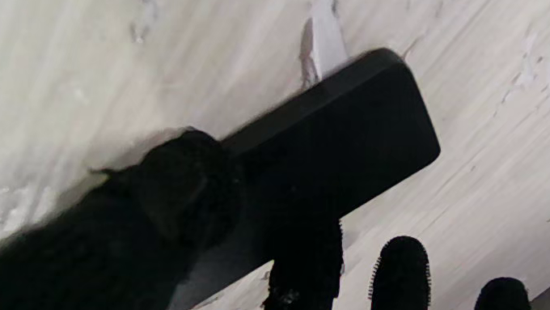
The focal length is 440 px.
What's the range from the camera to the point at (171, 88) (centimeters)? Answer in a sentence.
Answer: The camera is separated from the point at (171, 88) by 9.9 cm.
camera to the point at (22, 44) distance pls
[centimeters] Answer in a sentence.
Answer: The distance between the lens and the point at (22, 44) is 8.5 cm.
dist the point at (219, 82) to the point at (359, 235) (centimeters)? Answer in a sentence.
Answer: Measured in 3D, the distance from the point at (219, 82) to the point at (359, 235) is 9.5 cm.
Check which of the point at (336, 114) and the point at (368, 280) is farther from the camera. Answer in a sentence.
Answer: Measured from the camera, the farther of the point at (336, 114) and the point at (368, 280) is the point at (368, 280).
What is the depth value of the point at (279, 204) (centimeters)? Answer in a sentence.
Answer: The photo places the point at (279, 204) at a depth of 12.0 cm.
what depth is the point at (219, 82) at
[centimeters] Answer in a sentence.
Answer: The distance from the camera to the point at (219, 82) is 10.2 cm.
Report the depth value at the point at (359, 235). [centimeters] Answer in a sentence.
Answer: Measured from the camera, the point at (359, 235) is 17.1 cm away.
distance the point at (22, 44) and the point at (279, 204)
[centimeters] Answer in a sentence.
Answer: The point at (22, 44) and the point at (279, 204) sit about 6.3 cm from each other.
